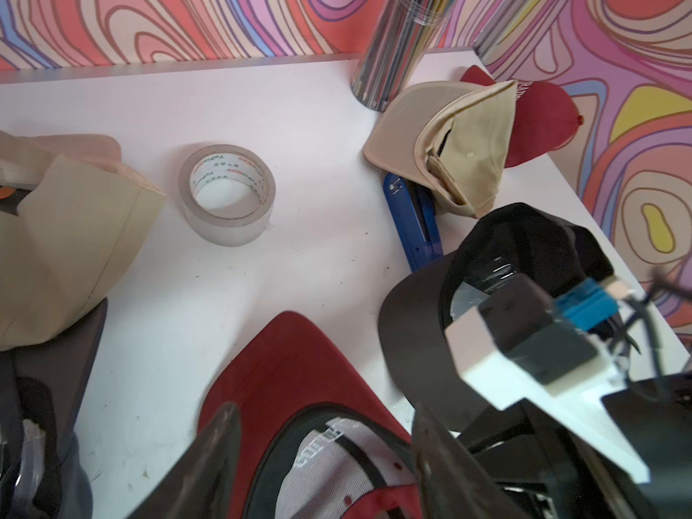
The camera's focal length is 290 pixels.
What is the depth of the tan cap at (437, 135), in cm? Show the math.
Actual span ~ 20.9 cm
Edges: (378, 122), (507, 152)
Span in the image = sqrt((507 - 378)**2 + (152 - 122)**2) = 132 px
Distance = focal length * actual span / span in the image = 290 * 20.9 / 132 = 45.9 cm
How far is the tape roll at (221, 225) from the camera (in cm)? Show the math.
Actual span ~ 10.5 cm
Edges: (215, 243), (234, 146)
Span in the image = sqrt((234 - 215)**2 + (243 - 146)**2) = 99 px
Distance = focal length * actual span / span in the image = 290 * 10.5 / 99 = 30.8 cm
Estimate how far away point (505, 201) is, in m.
0.514
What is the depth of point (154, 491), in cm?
6.2
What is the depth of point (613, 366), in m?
0.120
